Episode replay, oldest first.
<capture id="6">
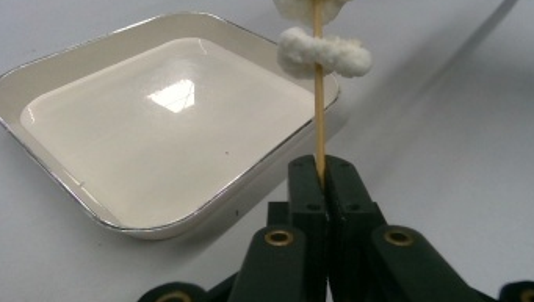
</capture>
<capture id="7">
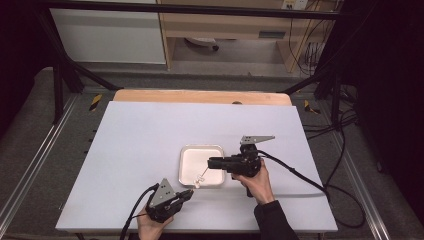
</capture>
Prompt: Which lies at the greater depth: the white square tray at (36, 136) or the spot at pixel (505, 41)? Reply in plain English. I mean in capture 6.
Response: The spot at pixel (505, 41) is further away.

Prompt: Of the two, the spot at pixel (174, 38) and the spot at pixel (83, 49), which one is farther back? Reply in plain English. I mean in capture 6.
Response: The spot at pixel (174, 38) is deeper.

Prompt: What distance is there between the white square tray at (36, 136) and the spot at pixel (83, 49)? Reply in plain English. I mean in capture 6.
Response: Around 0.07 m.

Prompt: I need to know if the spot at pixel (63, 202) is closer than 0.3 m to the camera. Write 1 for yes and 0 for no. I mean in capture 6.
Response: 1

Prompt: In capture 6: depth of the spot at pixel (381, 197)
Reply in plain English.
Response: Its depth is about 0.16 m.

